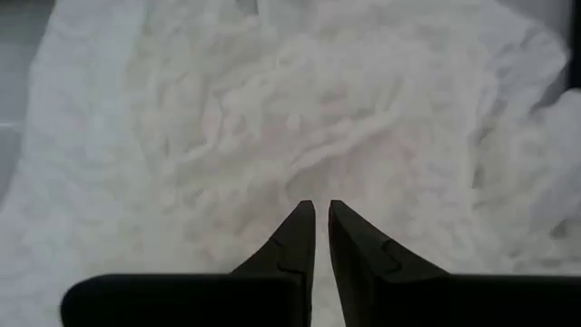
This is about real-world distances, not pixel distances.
Calculate the distance from the spot at pixel [428, 15] to the spot at pixel [566, 94]. No need to be exact.

Just about 5 in.

the depth at the spot at pixel [65, 30]? No need to be exact.

Somewhere near 8 in.

Tell me the distance from the viewpoint to the spot at pixel [80, 230]. No need to be exact.

Its depth is about 7 in.

How far away from the viewer does the spot at pixel [116, 94] sit? No need to be exact.

Its depth is about 8 in.

Tell me the distance from the camera to the spot at pixel [428, 15]. No need to be exact.

9 in or so.

What's the z-distance of the spot at pixel [426, 249] from the camera? No need to be exact.

8 in.

